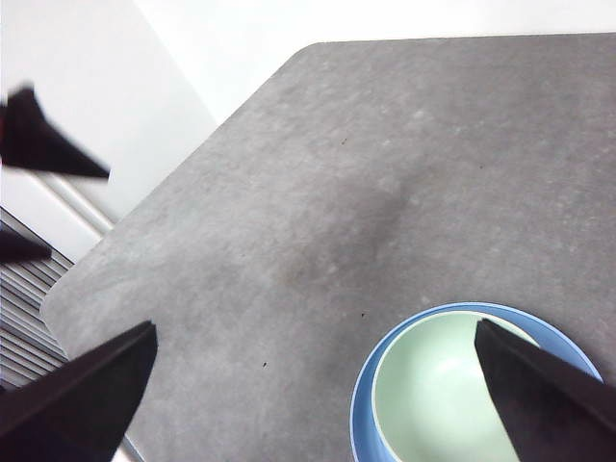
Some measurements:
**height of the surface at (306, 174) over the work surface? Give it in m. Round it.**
0.00 m

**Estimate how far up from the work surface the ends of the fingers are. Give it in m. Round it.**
0.29 m

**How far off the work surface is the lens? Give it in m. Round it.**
0.39 m

